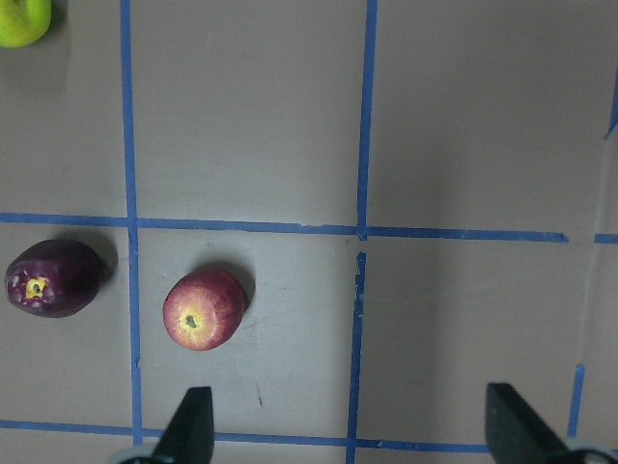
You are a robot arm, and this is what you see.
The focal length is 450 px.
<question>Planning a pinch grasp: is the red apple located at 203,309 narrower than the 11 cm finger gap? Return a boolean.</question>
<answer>true</answer>
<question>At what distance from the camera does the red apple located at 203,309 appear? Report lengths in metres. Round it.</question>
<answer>I'd say 0.41 m.</answer>
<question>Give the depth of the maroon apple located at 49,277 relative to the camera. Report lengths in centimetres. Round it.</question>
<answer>Roughly 41 cm from the viewpoint.</answer>
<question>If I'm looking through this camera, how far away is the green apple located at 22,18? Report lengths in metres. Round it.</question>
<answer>0.40 m, roughly.</answer>
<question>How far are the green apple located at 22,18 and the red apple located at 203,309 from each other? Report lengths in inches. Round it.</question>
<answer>Close to 12 in.</answer>
